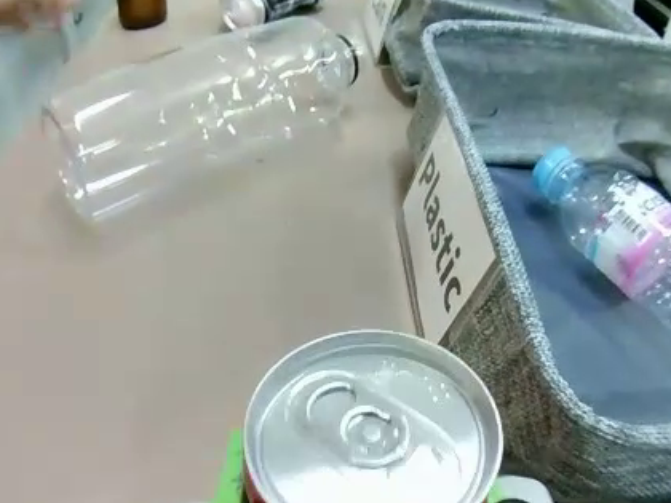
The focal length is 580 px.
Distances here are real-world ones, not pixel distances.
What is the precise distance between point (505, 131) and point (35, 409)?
1.110 feet

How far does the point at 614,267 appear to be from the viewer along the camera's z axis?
29.0 centimetres

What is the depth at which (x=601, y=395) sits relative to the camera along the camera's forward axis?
254 mm

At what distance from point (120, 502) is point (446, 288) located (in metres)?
0.17

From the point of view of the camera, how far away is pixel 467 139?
25.0 centimetres

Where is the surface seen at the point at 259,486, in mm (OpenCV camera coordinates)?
(-14, 44, 101)

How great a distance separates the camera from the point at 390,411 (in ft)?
0.37

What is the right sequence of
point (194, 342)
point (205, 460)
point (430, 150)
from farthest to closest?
point (430, 150)
point (194, 342)
point (205, 460)

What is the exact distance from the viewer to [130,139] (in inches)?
12.50

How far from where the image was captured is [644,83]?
0.37 meters

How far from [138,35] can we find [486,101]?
37.2 centimetres

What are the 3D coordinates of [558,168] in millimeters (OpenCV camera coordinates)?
(133, -51, 328)

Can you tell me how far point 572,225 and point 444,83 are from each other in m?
0.11

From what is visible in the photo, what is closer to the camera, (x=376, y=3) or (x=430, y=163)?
(x=430, y=163)

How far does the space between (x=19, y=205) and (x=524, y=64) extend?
34.7cm

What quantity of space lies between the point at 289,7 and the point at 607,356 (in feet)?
1.53

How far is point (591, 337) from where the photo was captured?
28.1 centimetres

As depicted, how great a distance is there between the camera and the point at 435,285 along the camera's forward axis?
27.5 cm

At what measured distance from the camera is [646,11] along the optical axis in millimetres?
1780

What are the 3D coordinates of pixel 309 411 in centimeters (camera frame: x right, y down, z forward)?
(-0.5, 3.2, 11.3)

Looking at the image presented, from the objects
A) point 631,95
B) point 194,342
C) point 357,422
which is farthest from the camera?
point 631,95

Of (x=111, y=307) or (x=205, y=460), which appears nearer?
(x=205, y=460)

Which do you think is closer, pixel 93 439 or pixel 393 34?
pixel 93 439
